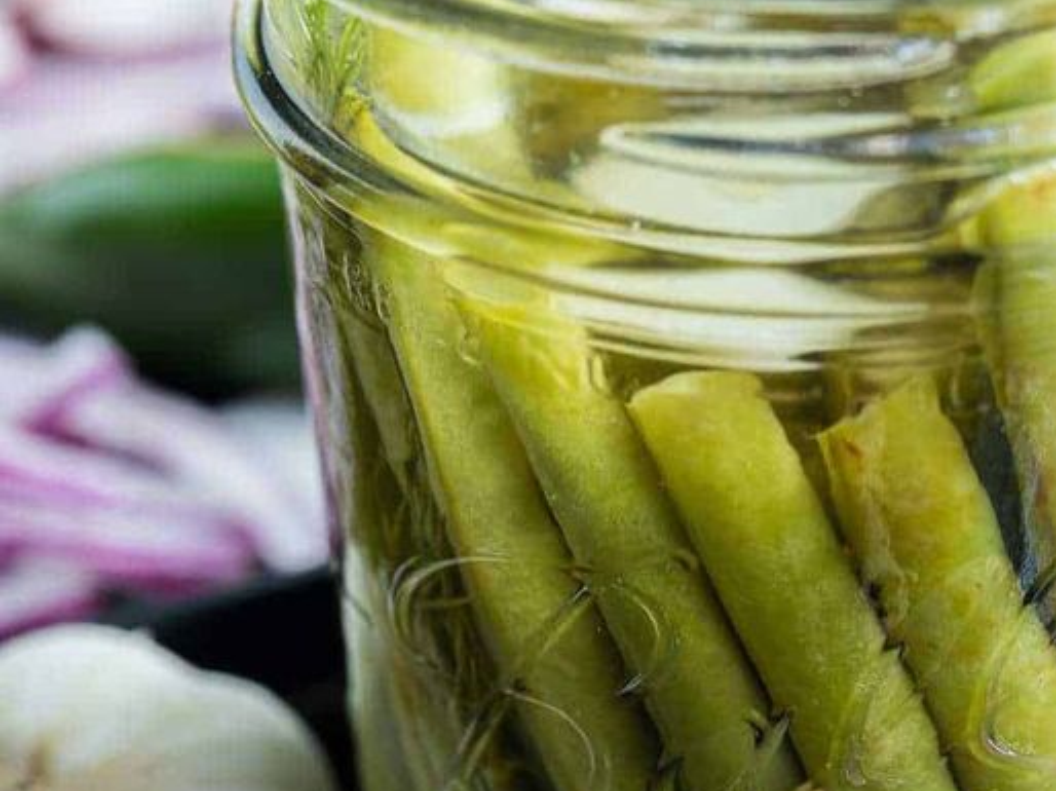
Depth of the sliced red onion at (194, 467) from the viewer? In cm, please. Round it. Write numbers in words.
Forty-three centimetres.
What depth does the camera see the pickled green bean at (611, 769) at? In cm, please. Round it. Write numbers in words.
Thirty-one centimetres.
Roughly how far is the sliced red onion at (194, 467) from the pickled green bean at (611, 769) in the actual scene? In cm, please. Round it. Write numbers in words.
Thirteen centimetres.
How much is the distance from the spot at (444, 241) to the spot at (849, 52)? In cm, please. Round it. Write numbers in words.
Three centimetres.
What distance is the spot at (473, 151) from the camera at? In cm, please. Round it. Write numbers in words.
Twenty-nine centimetres.
